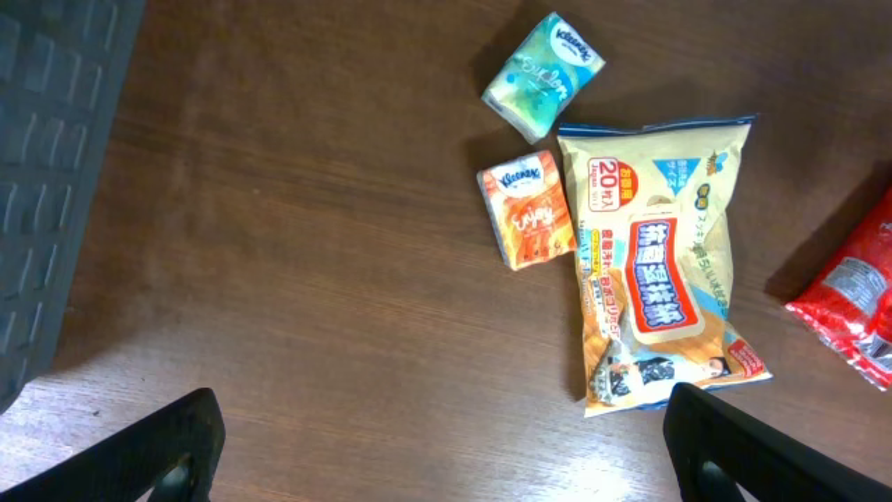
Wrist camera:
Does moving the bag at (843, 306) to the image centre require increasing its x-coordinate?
no
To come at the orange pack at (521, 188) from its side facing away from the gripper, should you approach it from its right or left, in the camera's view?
right
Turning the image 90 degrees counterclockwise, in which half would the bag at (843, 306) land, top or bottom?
top
